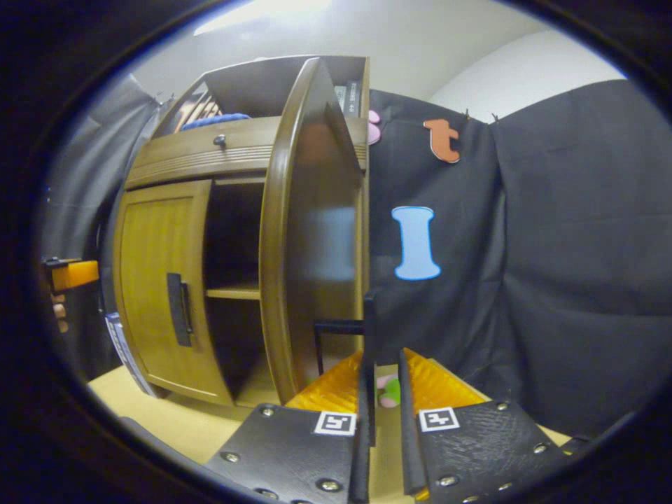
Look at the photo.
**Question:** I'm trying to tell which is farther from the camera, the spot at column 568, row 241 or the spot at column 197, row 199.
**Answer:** The spot at column 568, row 241

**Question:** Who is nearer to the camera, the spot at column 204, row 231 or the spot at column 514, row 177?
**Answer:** The spot at column 204, row 231

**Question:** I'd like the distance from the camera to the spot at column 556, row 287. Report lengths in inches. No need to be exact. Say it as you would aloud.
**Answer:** Twenty inches

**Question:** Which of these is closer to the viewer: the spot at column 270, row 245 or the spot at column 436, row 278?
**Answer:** The spot at column 270, row 245

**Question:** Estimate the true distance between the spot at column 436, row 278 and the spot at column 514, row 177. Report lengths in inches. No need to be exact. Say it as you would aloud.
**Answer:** Twenty-seven inches

